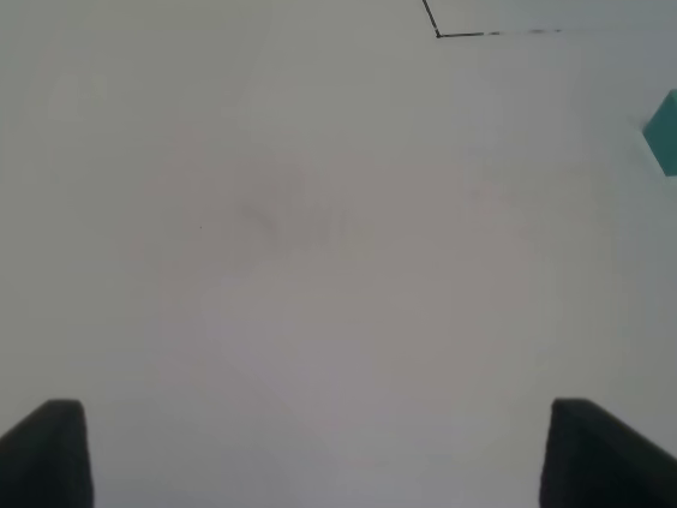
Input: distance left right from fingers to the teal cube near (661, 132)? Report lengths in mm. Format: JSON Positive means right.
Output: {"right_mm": 226}
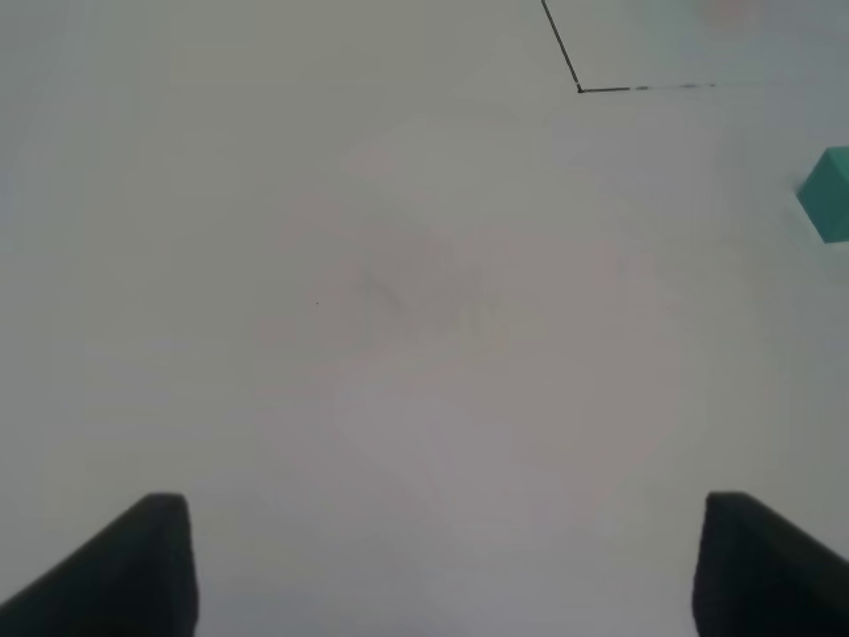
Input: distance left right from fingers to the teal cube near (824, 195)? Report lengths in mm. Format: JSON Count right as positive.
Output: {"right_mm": 224}
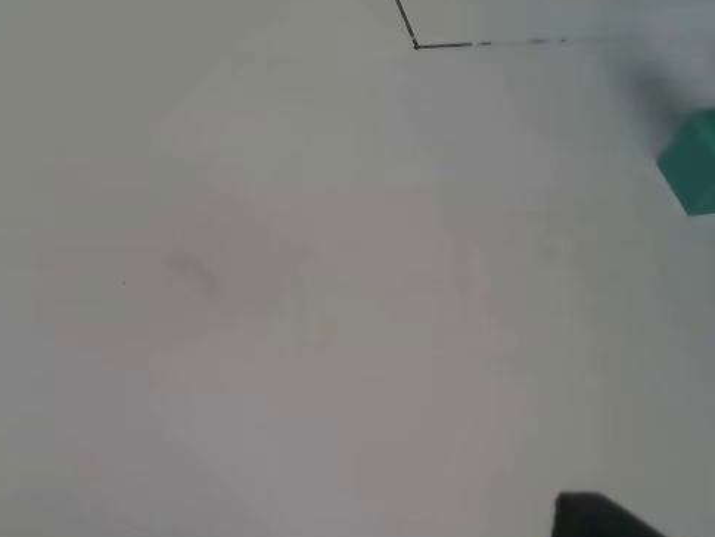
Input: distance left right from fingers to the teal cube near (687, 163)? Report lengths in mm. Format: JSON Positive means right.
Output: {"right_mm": 225}
